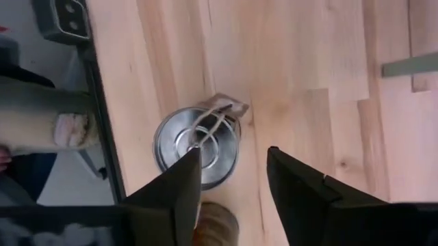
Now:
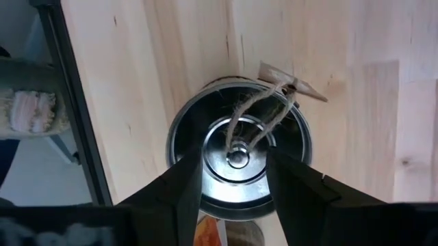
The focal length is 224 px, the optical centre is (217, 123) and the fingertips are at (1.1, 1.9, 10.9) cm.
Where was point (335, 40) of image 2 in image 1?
[278, 75]
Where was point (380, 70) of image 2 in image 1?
[314, 96]
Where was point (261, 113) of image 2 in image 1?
[209, 124]
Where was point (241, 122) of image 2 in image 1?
[197, 130]
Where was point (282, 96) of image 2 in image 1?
[216, 115]
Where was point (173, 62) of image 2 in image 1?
[168, 92]
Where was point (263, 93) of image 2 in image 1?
[204, 113]
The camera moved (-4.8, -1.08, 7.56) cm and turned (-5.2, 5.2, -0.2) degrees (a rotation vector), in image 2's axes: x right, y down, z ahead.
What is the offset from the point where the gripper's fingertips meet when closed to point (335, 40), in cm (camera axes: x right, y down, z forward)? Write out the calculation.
Same point in image 1: (278, 75)
Lens distortion: small
Without the rotation = (278, 75) rotated by (5.2, -5.2, 0.2) degrees = (258, 55)
Shift in x = 258 - 335 = -77 px
Pixels from centre = 258 - 217 = 41 px
Depth = (focal length × move right - pixels from centre × move ahead) / shift = (224 × (-4.8) - 41 × 7.56) / (-77) = (-1075.2 - 309.96) / (-77) = -1385.16 / (-77) = 18.0 cm
Right of the camera ≈ 9.6 cm
Down from the camera ≈ -6.8 cm
From the fingertips = (right, down, depth) - fingertips = (9.6, -6.8, 18.0) - (1.1, 1.9, 10.9) = (8.5, -8.7, 7.1) cm
Between the fingers? no
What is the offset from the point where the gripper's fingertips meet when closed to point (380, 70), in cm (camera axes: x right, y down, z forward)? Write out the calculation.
Same point in image 1: (314, 96)
Lens distortion: small
Without the rotation = (314, 96) rotated by (5.2, -5.2, 0.2) degrees = (292, 77)
Shift in x = 292 - 380 = -88 px
Pixels from centre = 292 - 217 = 75 px
Depth = (focal length × move right - pixels from centre × move ahead) / shift = (224 × (-4.8) - 75 × 7.56) / (-88) = (-1075.2 - 567) / (-88) = -1642.2 / (-88) = 18.7 cm
Right of the camera ≈ 13.8 cm
Down from the camera ≈ -4.5 cm
From the fingertips = (right, down, depth) - fingertips = (13.8, -4.5, 18.7) - (1.1, 1.9, 10.9) = (12.7, -6.4, 7.8) cm
Between the fingers? no
